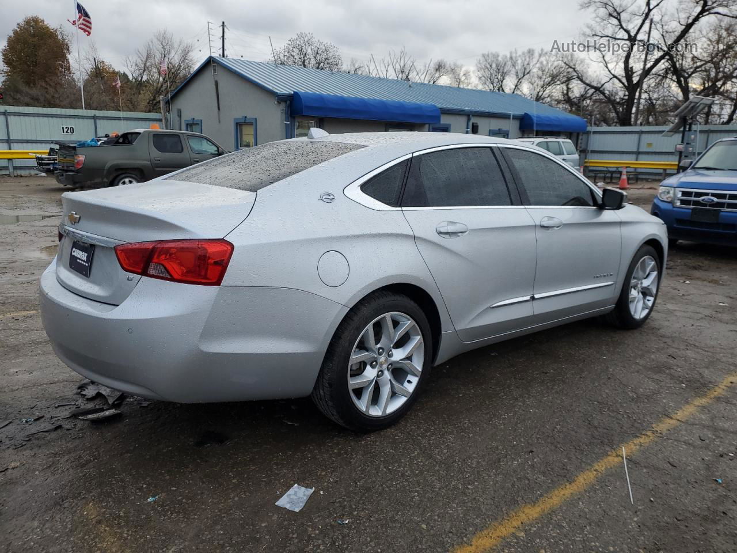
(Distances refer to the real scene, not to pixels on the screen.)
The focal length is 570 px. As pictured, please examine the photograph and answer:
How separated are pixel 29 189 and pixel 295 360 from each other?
59.6ft

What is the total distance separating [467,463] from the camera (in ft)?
9.16

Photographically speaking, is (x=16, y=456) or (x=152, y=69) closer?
(x=16, y=456)

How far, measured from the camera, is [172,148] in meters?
14.4

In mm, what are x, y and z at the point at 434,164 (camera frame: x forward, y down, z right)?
(3365, -658, 387)

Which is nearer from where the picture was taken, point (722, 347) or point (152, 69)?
point (722, 347)

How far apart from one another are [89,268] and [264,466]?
125cm

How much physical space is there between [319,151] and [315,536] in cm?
204

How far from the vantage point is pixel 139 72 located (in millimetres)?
46938

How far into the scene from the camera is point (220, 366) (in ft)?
8.05

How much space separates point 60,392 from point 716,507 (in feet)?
11.6

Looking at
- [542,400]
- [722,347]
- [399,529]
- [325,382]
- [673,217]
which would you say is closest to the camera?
[399,529]

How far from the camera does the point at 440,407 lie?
11.2ft

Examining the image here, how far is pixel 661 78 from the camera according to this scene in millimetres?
37312

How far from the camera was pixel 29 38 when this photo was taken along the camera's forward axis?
48281 mm

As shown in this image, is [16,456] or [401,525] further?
[16,456]

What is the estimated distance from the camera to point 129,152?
1395cm

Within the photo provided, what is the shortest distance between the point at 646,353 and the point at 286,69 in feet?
68.2

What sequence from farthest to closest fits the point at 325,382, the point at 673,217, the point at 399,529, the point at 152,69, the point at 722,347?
the point at 152,69, the point at 673,217, the point at 722,347, the point at 325,382, the point at 399,529

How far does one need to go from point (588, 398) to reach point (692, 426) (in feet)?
1.89

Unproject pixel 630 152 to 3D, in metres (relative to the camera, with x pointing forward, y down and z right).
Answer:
(28.73, -6.22, 13.15)

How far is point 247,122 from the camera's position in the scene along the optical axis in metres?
20.3

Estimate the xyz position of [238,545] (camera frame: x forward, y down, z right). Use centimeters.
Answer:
(219, 103, -50)
